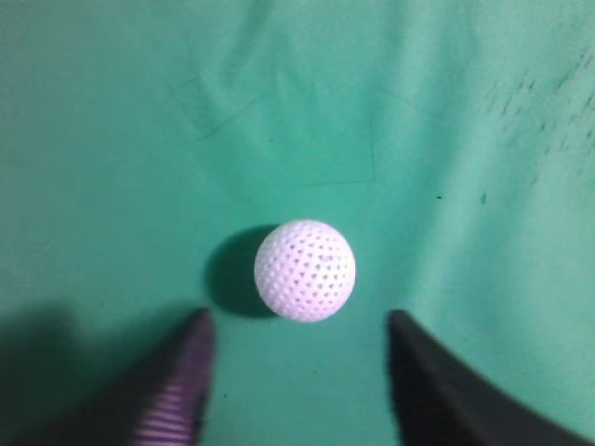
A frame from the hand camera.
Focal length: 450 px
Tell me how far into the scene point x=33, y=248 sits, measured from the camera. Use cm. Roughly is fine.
21 cm
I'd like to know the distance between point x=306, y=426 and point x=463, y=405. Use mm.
154 mm
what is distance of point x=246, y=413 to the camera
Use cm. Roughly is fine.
21 cm
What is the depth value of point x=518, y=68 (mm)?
200 mm
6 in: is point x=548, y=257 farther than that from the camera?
yes
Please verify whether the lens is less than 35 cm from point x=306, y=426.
yes
